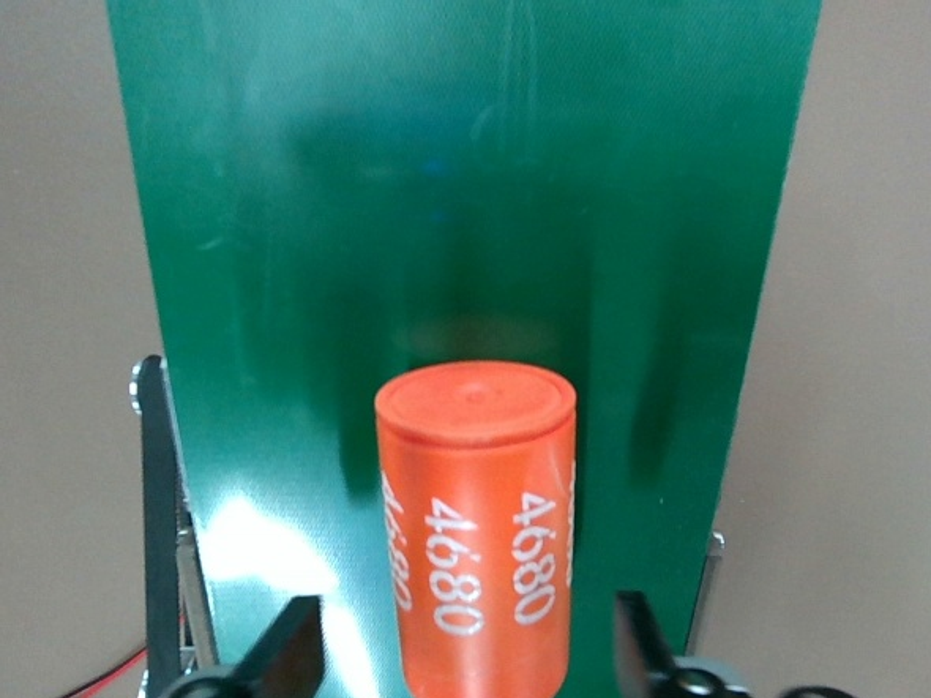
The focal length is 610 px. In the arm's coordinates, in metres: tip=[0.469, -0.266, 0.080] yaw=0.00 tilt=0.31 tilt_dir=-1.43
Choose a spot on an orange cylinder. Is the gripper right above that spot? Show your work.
Orange cylinder: at (475, 433)
Going straight down, the gripper lands at: (471, 617)
Offset right in the picture: about 0.004 m
Offset up in the picture: about 0.066 m
Picture right, in the arm's axes = (cos(yaw), sin(yaw)) = (cos(0.00), sin(0.00)) = (1.000, 0.000)
Picture up, in the arm's axes = (-sin(yaw), cos(yaw)) = (0.000, 1.000)
Move = offset right * picture right + offset up * picture up = 0.004 * (1.000, 0.000) + 0.066 * (0.000, 1.000) = (0.004, 0.066) m
Goal = tip + move = (0.469, -0.266) + (0.004, 0.066) = (0.473, -0.200) m
Length of the move = sqrt(0.004^2 + 0.066^2) = 0.066 m
Lined up (within 0.02 m)? 0.066 >= 0.02, so no
